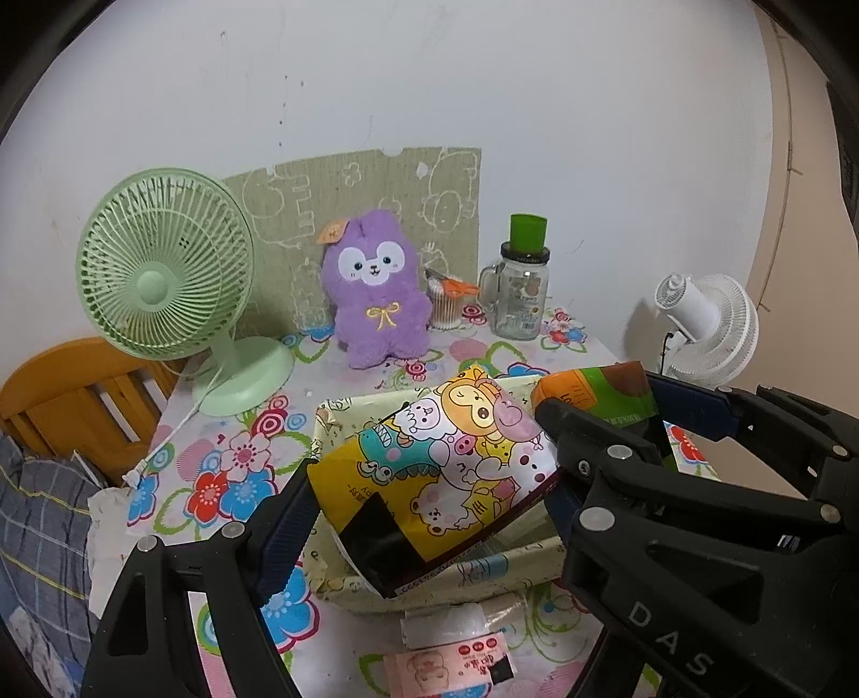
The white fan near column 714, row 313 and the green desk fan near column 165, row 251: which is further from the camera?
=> white fan
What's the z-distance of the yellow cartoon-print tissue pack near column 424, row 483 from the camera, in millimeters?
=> 96
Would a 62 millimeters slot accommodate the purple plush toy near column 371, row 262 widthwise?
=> no
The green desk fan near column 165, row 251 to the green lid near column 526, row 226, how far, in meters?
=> 0.43
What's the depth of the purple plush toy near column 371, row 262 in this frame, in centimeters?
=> 42
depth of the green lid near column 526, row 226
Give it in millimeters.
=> 402
